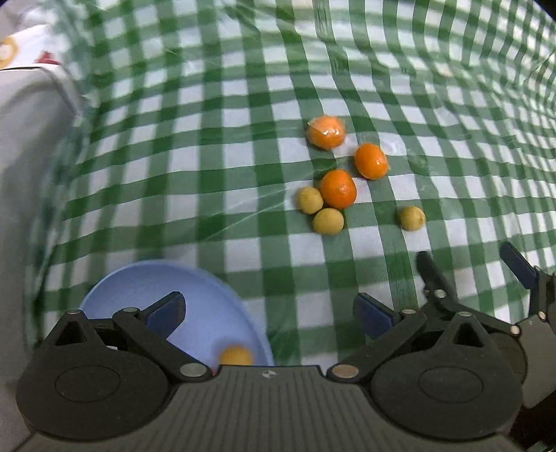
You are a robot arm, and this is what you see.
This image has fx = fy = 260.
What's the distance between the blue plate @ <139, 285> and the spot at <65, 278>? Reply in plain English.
The distance separating the blue plate @ <139, 285> and the spot at <65, 278> is roughly 10.9 centimeters.

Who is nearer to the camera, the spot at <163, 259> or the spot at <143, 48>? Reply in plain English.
Between the spot at <163, 259> and the spot at <143, 48>, the one closer to the camera is the spot at <163, 259>.

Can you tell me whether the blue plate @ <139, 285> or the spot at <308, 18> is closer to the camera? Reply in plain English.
Comparing the blue plate @ <139, 285> with the spot at <308, 18>, the nearer to the camera is the blue plate @ <139, 285>.

